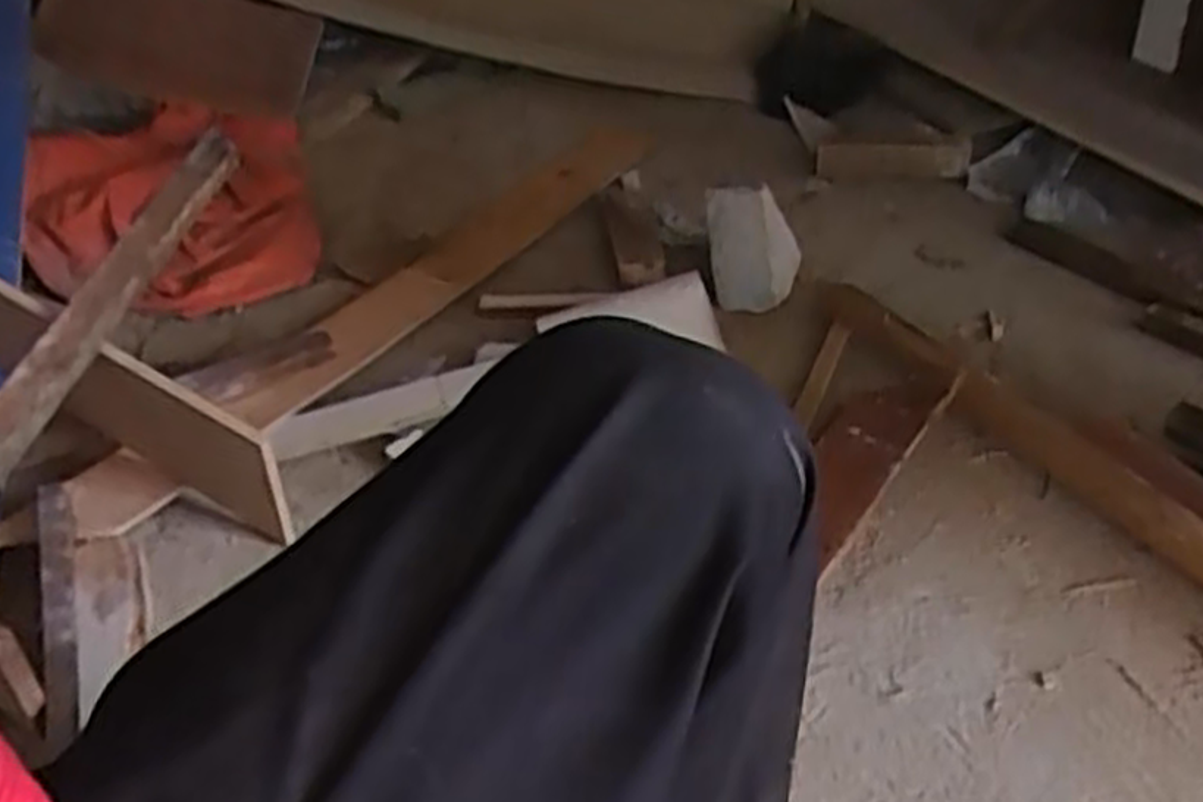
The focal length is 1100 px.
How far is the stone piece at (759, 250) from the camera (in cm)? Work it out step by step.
Edges: (751, 187), (751, 313)
Physical size ~ 13.5 cm
Size in the image = 313 - 187 = 126 px
Distance = focal length * physical size / size in the image = 1100 * 13.5 / 126 = 117.9 cm
